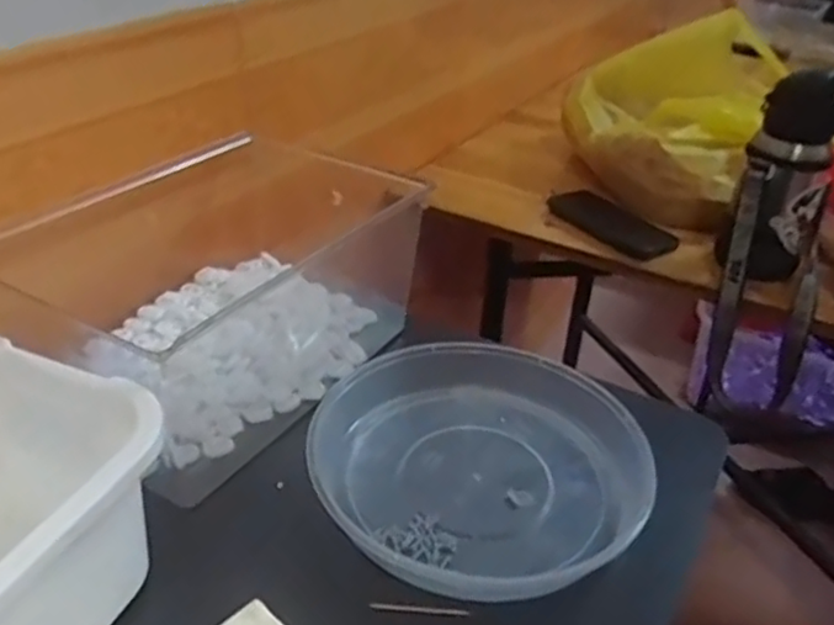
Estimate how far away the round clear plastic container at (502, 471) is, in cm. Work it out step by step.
Endpoints: (306, 466), (657, 469)
Physical span ≈ 24.7 cm
Apparent span = √((657 − 306)² + (469 − 466)²) = 351 px
Focal length ≈ 750 px
Distance = focal length × physical span / apparent span = 750 × 24.7 / 351 = 52.8 cm
